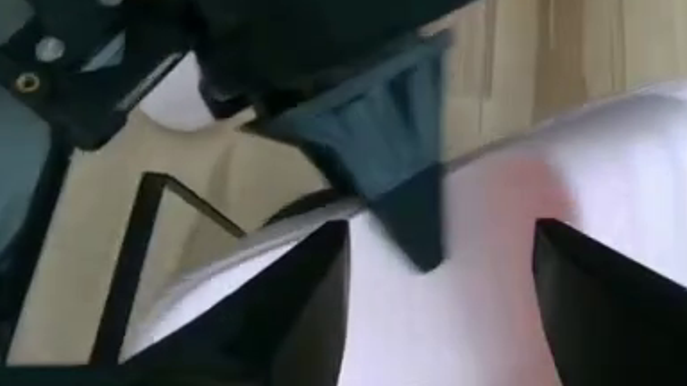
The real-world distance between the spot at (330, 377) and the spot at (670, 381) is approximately 2 in.
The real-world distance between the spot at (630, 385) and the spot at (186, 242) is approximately 15 in.
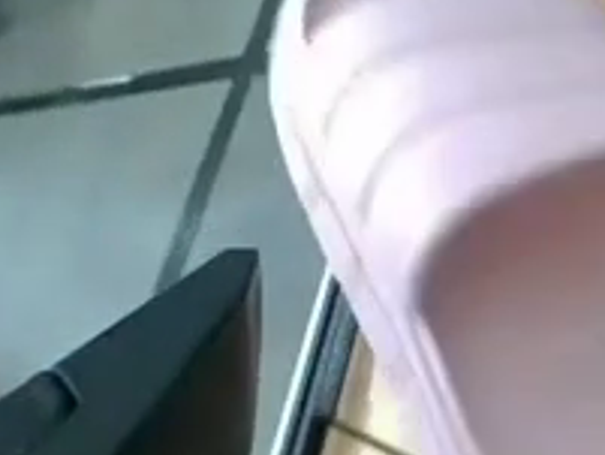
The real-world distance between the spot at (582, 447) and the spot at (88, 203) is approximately 105 in.
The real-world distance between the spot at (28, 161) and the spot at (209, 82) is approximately 31 in.
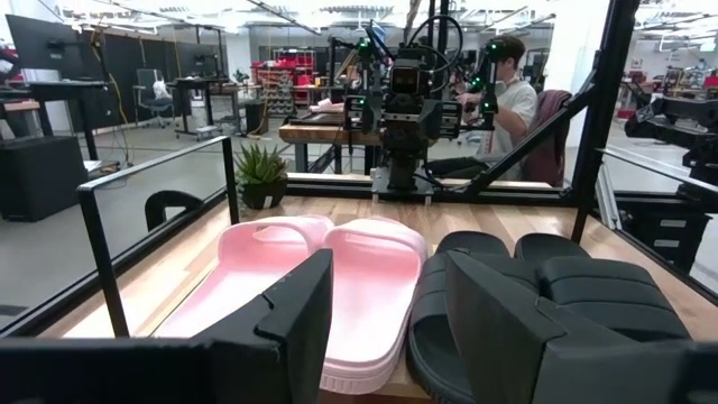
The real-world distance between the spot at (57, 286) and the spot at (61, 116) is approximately 103 in.
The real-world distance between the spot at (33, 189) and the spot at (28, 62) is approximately 56 in.
